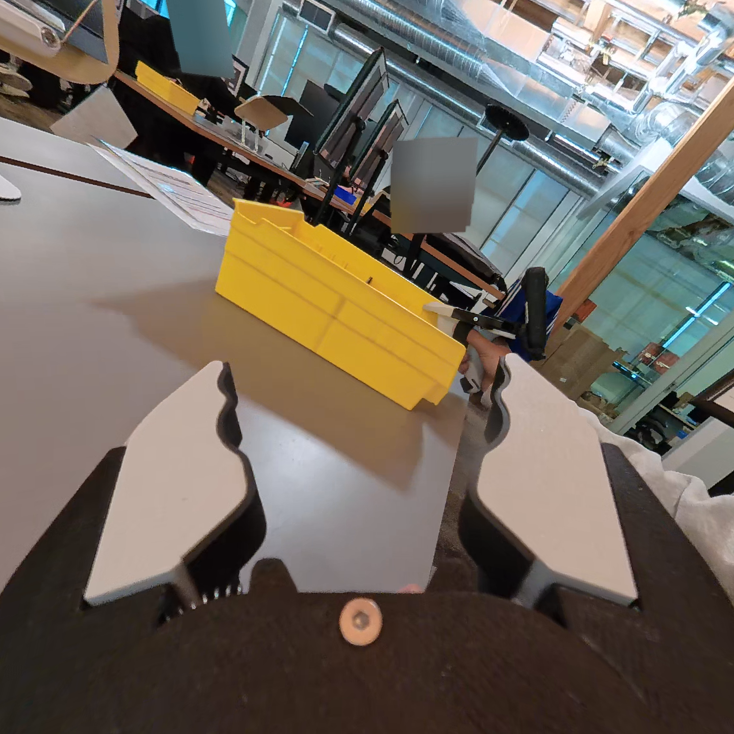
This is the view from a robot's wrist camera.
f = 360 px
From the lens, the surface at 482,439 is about 1796 mm away.
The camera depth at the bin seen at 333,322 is 395 mm.
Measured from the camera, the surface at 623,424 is 3730 mm away.
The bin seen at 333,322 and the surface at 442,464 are 191 mm apart.
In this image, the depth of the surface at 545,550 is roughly 61 mm.
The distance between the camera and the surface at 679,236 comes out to 4775 mm.
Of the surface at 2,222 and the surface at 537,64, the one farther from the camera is the surface at 537,64.
